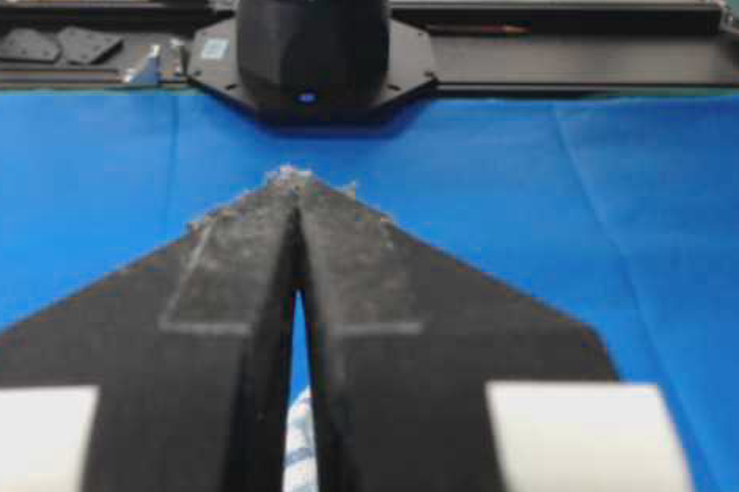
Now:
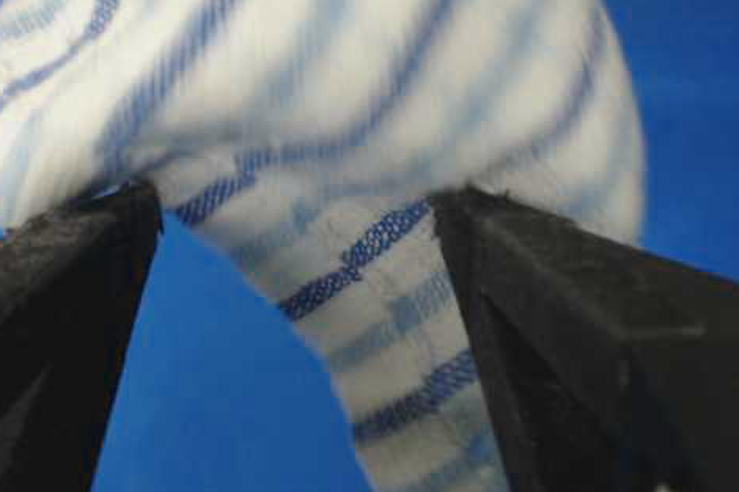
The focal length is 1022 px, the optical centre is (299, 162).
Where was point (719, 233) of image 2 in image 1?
[721, 344]
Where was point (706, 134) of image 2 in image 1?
[711, 272]
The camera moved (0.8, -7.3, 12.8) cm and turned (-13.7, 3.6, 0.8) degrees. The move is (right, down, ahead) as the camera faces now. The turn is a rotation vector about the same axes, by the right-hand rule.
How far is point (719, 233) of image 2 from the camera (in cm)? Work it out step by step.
In image 1: (721, 344)
Lens distortion: small
Corrected for the turn = (721, 344) rotated by (13.7, -3.6, -0.8) degrees = (643, 91)
Shift in y = 91 − 233 = -142 px
Pixels from centre = 91 − 162 = -71 px
Depth = (focal length × move down − pixels from centre × move ahead) ÷ shift = (1022 × (-7.3) − (-71) × 12.8) ÷ (-142) = (-7460.6 − (-908.8)) ÷ (-142) = -6551.8 ÷ (-142) = 46.1 cm
